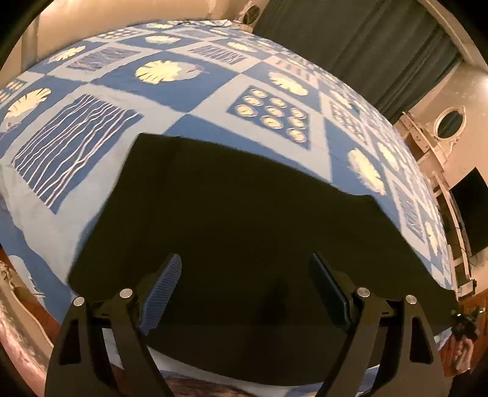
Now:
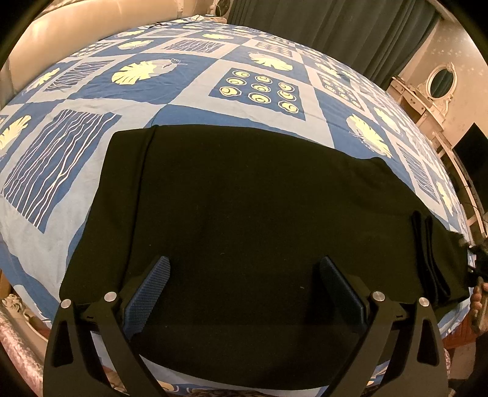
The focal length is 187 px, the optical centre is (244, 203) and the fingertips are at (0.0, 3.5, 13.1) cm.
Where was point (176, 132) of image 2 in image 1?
[196, 147]
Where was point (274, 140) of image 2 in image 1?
[279, 169]
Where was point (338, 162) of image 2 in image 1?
[333, 196]
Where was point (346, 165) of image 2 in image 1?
[340, 200]
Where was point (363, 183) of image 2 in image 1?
[354, 218]
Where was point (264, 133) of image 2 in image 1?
[270, 163]
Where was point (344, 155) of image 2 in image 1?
[338, 191]
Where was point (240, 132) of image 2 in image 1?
[249, 159]
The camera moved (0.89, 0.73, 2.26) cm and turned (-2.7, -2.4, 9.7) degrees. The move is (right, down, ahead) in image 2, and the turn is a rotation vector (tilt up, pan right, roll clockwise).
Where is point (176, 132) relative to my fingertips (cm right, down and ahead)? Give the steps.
Same point in image 1: (196, 147)
Lens distortion: too large to triangulate
Depth by eye ≈ 13.7 cm
Right of the camera ≈ -5.5 cm
Down from the camera ≈ -5.8 cm
Offset = (right, down, depth) - fingertips = (-5.5, -5.8, 13.7) - (0.0, 3.5, 13.1) = (-5.5, -9.3, 0.6) cm
If I closed now, would that point be between the fingertips? no
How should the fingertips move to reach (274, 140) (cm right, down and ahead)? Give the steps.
Same point in image 1: (279, 169)
Lens distortion: too large to triangulate
Depth by eye ≈ 15.4 cm
Right of the camera ≈ 2.6 cm
Down from the camera ≈ -5.5 cm
Offset = (right, down, depth) - fingertips = (2.6, -5.5, 15.4) - (0.0, 3.5, 13.1) = (2.6, -9.0, 2.3) cm
If I closed now, would that point be between the fingertips? no
